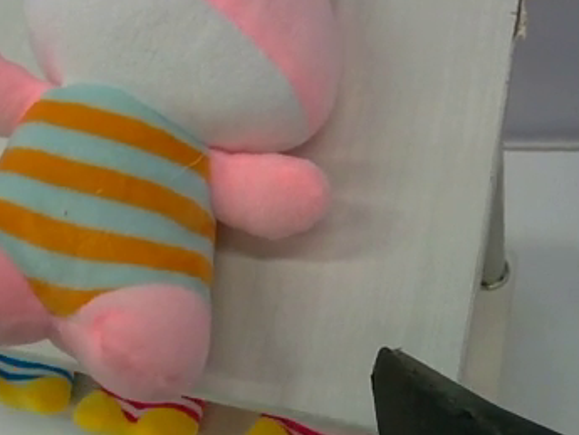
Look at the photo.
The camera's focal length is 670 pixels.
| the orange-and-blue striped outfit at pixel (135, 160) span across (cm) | 7 |
